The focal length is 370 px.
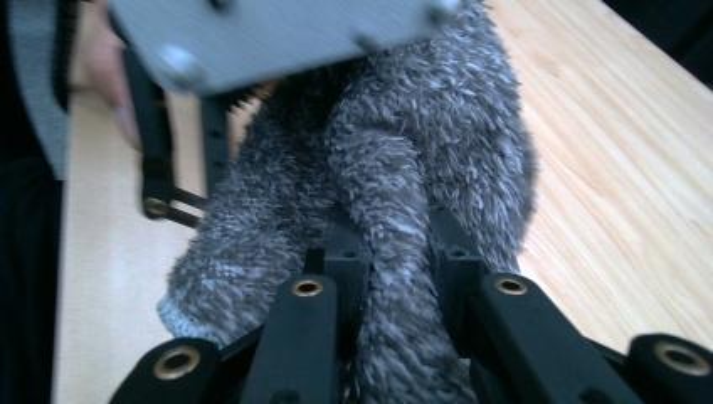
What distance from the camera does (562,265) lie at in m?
0.240

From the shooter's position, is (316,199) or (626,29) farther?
(626,29)

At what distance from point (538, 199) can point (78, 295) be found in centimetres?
29.0

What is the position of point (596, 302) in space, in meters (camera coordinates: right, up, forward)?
(0.151, -0.063, 0.228)

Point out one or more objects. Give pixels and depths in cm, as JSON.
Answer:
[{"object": "sock", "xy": [421, 127], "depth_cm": 9.3}]

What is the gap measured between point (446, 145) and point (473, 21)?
0.036 metres

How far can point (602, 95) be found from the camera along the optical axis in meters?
0.358

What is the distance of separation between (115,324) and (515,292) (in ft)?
0.616

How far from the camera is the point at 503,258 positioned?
3.77 inches

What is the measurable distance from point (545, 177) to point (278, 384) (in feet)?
0.932

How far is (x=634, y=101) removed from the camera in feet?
1.184

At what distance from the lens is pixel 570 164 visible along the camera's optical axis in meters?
0.295

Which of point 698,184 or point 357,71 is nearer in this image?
point 357,71

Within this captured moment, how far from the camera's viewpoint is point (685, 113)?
364 millimetres

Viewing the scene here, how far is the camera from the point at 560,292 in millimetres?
228

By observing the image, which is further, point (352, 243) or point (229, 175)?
point (229, 175)

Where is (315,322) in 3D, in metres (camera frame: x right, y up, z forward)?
(-0.007, -0.020, 0.060)

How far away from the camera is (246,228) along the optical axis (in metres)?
0.100
